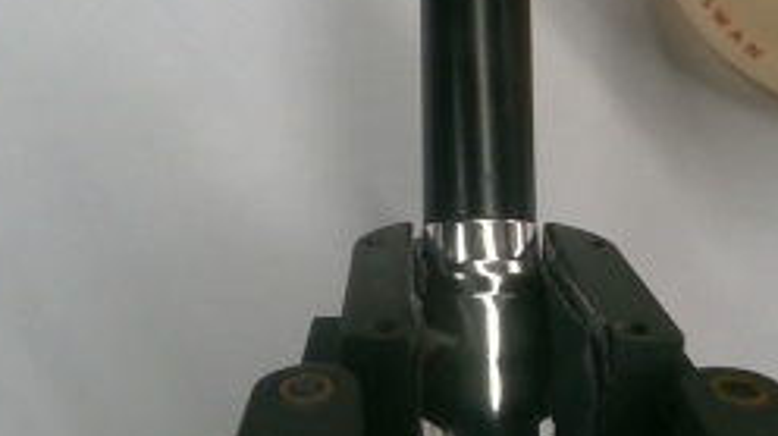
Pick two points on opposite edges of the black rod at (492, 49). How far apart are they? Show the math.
Physical size ≈ 1.5 cm
Edges: (426, 50), (529, 49)
Size in the image = sqrt((529 - 426)^2 + (50 - 49)^2) = 103 px
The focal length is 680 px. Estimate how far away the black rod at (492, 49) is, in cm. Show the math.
Depth = focal length * physical size / size in the image = 680 * 1.5 / 103 = 9.9 cm
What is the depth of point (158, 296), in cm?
16.1
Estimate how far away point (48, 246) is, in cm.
16.4
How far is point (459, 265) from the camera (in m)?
0.093
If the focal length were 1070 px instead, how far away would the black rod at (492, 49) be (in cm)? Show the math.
Depth = focal length * physical size / size in the image = 1070 * 1.5 / 103 = 15.6 cm
